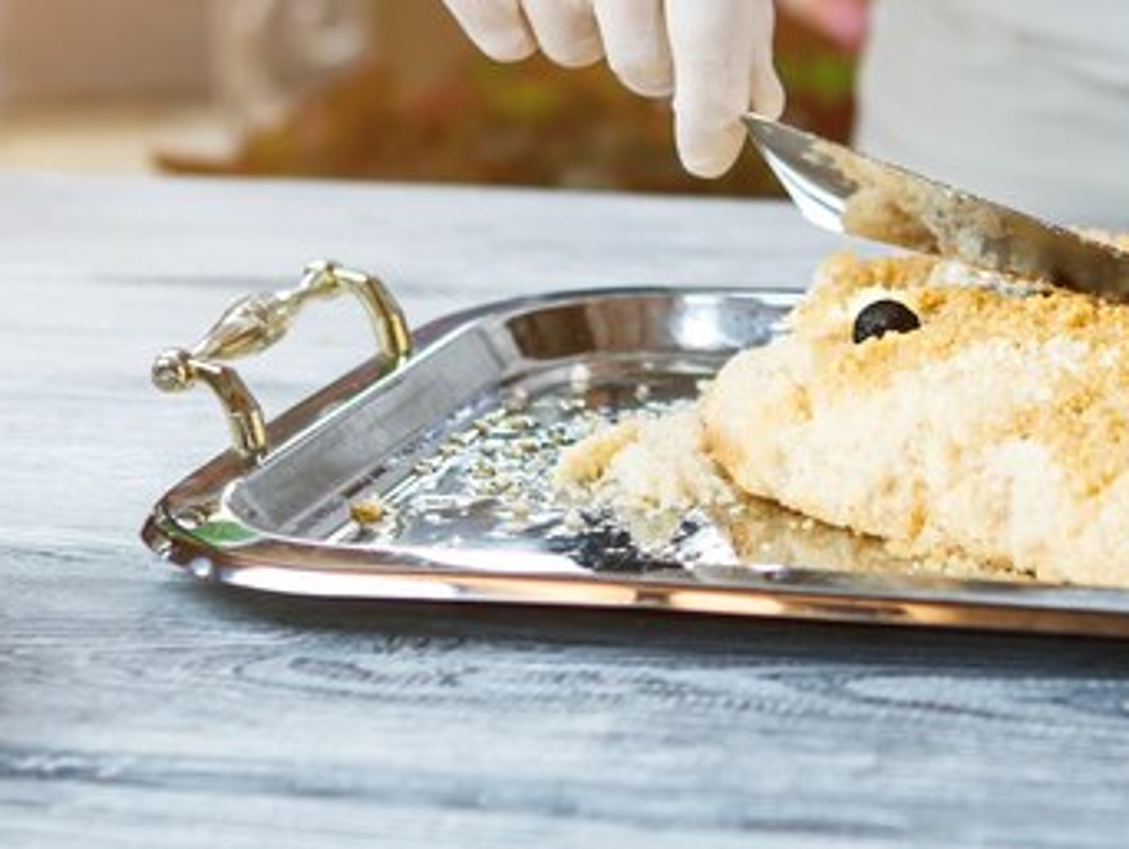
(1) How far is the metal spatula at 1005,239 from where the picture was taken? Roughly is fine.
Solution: ~134 centimetres
